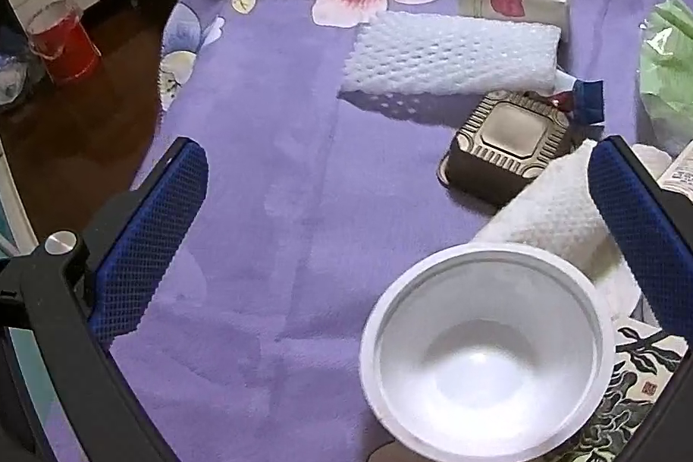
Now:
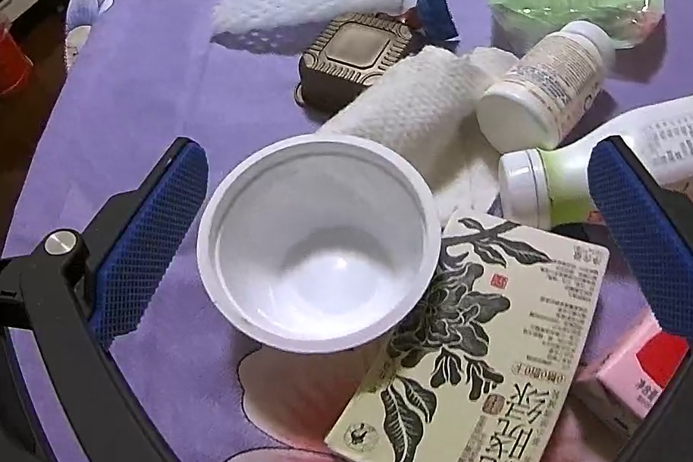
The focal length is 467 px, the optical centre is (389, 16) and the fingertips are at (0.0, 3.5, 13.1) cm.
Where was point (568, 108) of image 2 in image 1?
out of view
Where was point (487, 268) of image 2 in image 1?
[640, 377]
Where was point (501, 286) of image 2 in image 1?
[651, 393]
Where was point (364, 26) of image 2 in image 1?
[519, 108]
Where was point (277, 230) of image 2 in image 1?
[429, 327]
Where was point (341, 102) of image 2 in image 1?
[492, 187]
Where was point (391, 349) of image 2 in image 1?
[547, 455]
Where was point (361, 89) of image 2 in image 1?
[522, 183]
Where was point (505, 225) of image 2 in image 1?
[659, 334]
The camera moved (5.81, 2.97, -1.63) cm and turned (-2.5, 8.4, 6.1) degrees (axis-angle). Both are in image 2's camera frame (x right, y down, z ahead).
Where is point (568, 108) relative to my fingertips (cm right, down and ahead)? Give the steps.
Match in image 1: out of view, so can't triangulate
Depth by eye ≈ 21.4 cm
Right of the camera ≈ 8.7 cm
Down from the camera ≈ 4.5 cm
From the fingertips = (right, down, depth) − fingertips = (8.7, 4.5, 21.4) − (0.0, 3.5, 13.1) = (8.7, 1.0, 8.3) cm
Is that point where the fingertips would close? no
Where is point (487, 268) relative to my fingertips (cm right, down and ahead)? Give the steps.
Match in image 1: (640, 377)
Lens distortion: too large to triangulate
Depth by eye ≈ 16.3 cm
Right of the camera ≈ 3.9 cm
Down from the camera ≈ 10.0 cm
From the fingertips = (right, down, depth) − fingertips = (3.9, 10.0, 16.3) − (0.0, 3.5, 13.1) = (3.9, 6.5, 3.2) cm
Is that point where the fingertips would close? no
